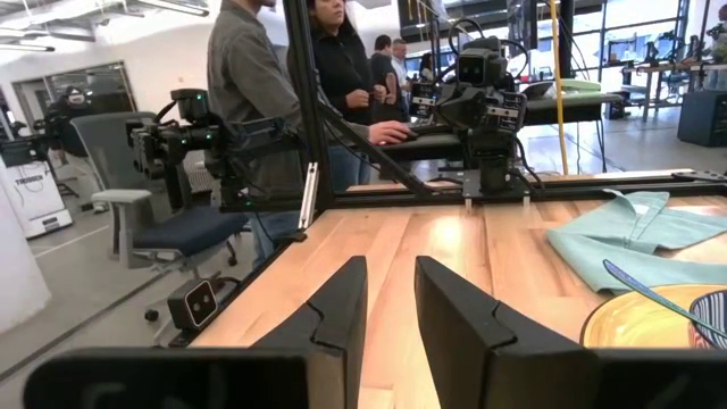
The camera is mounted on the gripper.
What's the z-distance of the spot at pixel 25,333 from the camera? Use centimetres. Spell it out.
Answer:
Two hundred twenty centimetres
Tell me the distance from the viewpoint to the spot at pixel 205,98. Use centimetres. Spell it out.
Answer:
Eighty-nine centimetres
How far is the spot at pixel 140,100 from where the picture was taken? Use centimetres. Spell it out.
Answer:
Five hundred twenty-three centimetres
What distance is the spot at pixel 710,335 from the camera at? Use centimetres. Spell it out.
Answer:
Twenty-five centimetres
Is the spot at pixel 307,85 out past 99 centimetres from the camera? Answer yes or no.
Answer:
No
